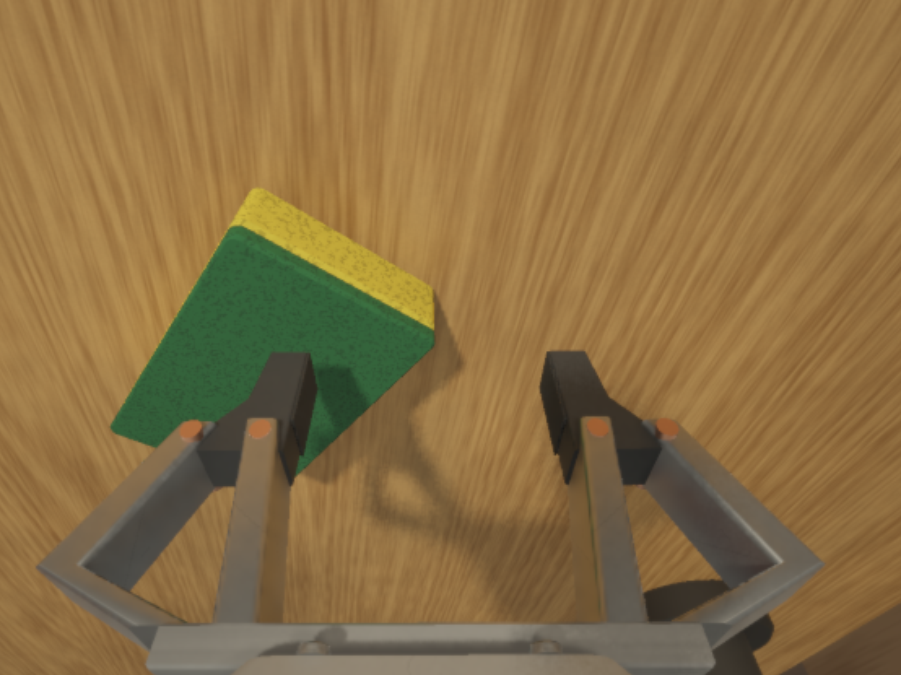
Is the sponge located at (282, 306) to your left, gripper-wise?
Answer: yes
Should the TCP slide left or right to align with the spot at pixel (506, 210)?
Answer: For the spot at pixel (506, 210), it's right.
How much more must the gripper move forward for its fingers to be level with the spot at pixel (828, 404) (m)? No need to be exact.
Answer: 0.04 metres more.
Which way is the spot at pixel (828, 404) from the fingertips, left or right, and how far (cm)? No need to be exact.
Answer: Should be 17 centimetres to the right.
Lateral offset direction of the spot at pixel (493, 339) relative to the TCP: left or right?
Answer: I'd say right.
